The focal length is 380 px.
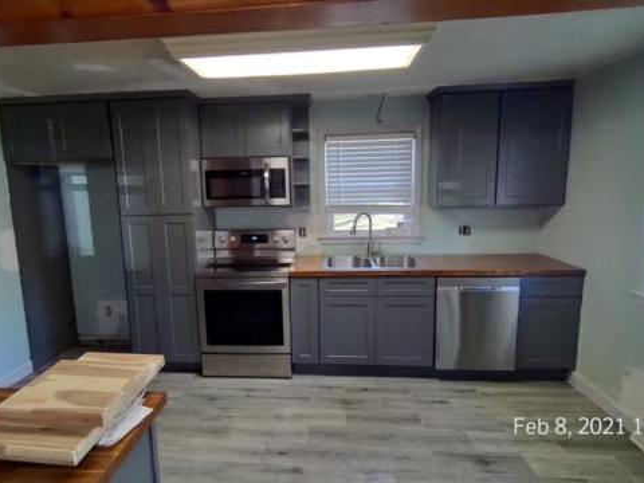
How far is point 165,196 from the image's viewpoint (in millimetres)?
3013

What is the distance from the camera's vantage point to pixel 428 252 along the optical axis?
12.0 ft

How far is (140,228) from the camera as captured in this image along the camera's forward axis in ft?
9.99

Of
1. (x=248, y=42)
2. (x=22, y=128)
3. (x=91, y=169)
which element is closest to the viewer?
(x=248, y=42)

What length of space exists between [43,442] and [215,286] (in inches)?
86.6

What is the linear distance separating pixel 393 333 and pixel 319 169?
5.23 feet

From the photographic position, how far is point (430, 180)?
3438 mm

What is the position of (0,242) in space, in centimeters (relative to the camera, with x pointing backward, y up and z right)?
(-289, -1, -260)

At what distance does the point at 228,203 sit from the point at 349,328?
145cm

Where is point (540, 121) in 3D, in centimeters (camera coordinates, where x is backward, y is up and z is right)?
(-313, 94, 169)

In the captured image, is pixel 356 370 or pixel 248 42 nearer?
pixel 248 42

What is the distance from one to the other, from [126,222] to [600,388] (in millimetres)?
3746

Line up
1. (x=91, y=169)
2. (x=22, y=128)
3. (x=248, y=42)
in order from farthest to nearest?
1. (x=91, y=169)
2. (x=22, y=128)
3. (x=248, y=42)

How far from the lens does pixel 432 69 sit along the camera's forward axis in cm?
264

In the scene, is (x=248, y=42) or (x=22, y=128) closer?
(x=248, y=42)

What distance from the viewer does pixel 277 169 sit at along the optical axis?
318 centimetres

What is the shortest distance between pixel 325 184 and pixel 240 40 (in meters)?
1.90

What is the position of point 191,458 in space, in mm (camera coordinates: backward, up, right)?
(-2198, -1280, -777)

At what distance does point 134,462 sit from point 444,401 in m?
2.31

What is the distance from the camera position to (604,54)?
8.20 ft

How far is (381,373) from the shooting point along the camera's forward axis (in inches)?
127

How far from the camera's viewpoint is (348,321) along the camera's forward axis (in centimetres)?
312
